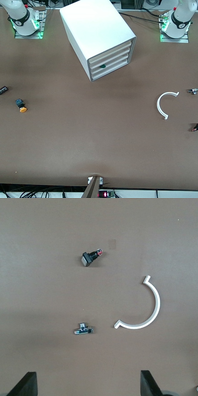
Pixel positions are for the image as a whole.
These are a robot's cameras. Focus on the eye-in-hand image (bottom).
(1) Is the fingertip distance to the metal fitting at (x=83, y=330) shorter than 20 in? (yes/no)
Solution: Yes
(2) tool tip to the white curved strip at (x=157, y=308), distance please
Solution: 43.9 cm.
